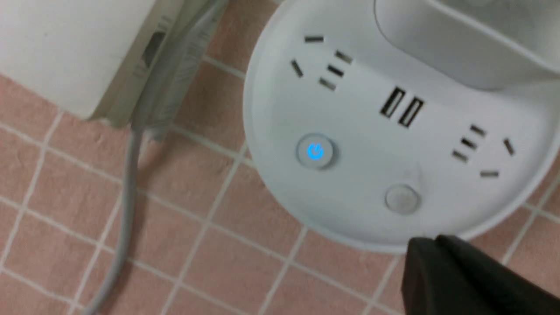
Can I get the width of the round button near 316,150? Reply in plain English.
It measures about 1.5 cm.

